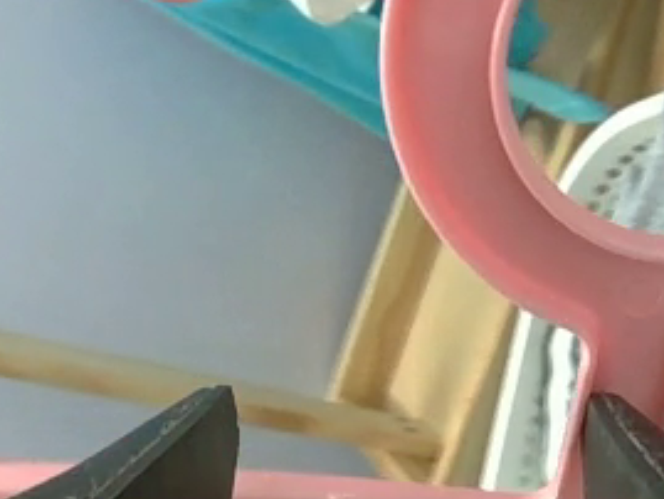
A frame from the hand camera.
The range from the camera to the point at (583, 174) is 545 millimetres.
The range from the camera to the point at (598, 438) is 130 millimetres.
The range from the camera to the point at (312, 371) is 877 millimetres.
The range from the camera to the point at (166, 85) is 832 millimetres.
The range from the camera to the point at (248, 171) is 857 millimetres.
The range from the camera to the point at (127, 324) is 820 millimetres.
